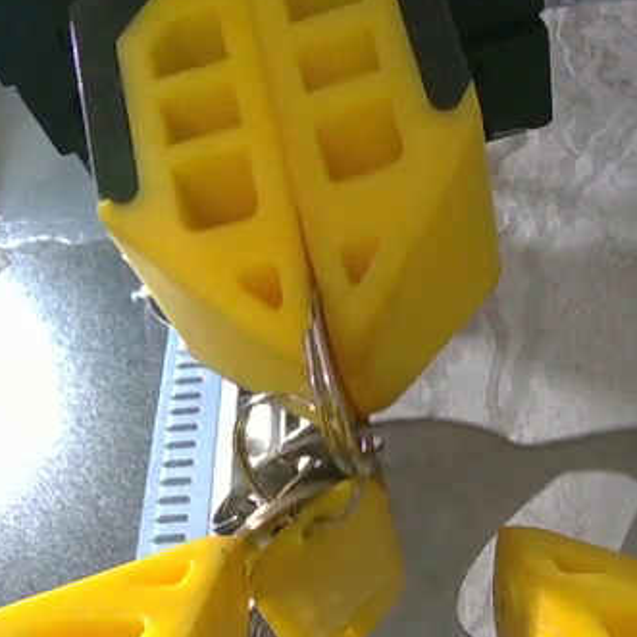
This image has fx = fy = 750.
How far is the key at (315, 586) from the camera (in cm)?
9.4
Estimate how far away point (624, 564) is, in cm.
8.0
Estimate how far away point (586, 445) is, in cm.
40.8
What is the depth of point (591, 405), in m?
0.422
